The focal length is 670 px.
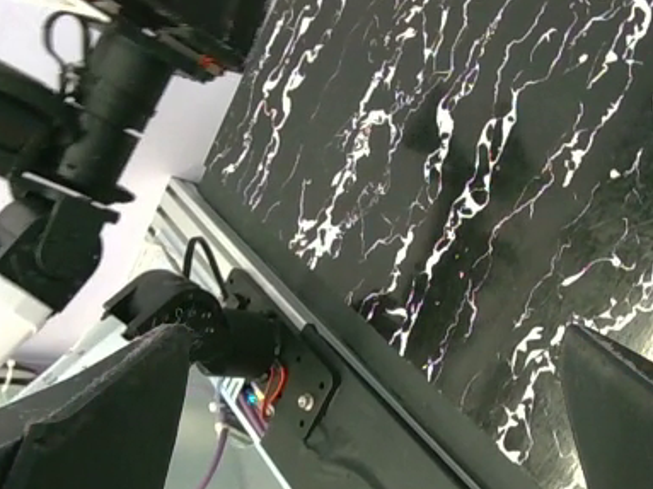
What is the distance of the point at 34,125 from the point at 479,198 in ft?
1.021

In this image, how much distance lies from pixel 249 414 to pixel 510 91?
0.384 meters

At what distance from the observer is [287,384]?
607 mm

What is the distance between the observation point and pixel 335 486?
1.790ft

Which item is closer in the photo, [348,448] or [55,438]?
[55,438]

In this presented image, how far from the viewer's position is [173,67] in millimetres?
480

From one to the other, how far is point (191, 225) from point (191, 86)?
0.166 m

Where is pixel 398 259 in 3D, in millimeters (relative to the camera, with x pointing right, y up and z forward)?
(59, -13, 547)

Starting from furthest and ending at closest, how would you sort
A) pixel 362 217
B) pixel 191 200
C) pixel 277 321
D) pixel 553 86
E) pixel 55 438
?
pixel 191 200 > pixel 277 321 > pixel 362 217 > pixel 553 86 > pixel 55 438

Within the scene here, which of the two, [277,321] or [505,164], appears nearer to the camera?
[505,164]

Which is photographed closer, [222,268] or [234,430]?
[234,430]

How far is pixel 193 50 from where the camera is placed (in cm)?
46.9

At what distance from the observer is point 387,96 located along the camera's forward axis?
593 mm

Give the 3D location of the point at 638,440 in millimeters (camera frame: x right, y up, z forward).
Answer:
(49, -31, 100)

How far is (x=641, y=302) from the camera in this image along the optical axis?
1.279 feet

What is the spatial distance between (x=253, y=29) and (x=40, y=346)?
576 millimetres

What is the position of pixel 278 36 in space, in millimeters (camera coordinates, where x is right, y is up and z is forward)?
(-51, 228, 740)

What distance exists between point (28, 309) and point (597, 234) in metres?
0.386

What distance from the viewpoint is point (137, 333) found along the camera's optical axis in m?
0.514

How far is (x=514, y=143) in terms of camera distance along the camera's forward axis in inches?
18.95

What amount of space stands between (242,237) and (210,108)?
0.200 meters

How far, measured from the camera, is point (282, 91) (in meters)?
0.717

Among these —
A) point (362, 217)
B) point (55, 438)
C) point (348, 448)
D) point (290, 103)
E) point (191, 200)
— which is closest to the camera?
point (55, 438)
